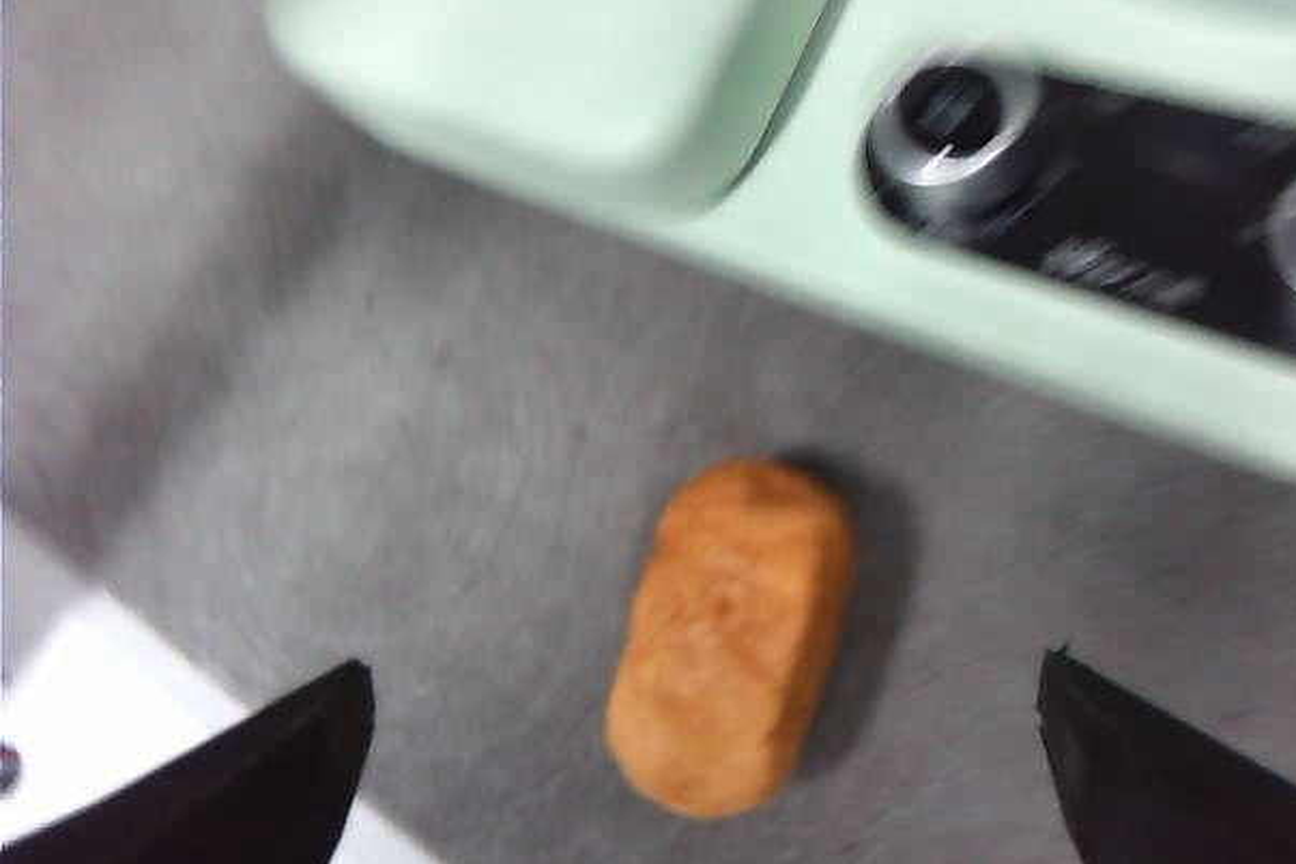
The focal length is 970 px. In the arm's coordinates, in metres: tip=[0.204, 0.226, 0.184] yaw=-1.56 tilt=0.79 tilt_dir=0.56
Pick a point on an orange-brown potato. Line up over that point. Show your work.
Orange-brown potato: at (742, 589)
Spot straight below the gripper: (975, 717)
Error right in the picture ≈ -0.043 m
Error up in the picture ≈ 0.028 m
Picture right, in the arm's axes = (cos(yaw), sin(yaw)) = (cos(-1.56), sin(-1.56)) = (0.011, -1.000)
Picture up, in the arm's axes = (-sin(yaw), cos(yaw)) = (1.000, 0.011)
Move = error right · picture right + error up · picture up = -0.043 · (0.011, -1.000) + 0.028 · (1.000, 0.011) = (0.028, 0.043) m
Target = tip + move = (0.204, 0.226) + (0.028, 0.043) = (0.232, 0.269) m
Distance to move = √(0.028² + 0.043²) = 0.051 m
Already lined up (within 0.02 m)? 0.051 ≥ 0.02, so no
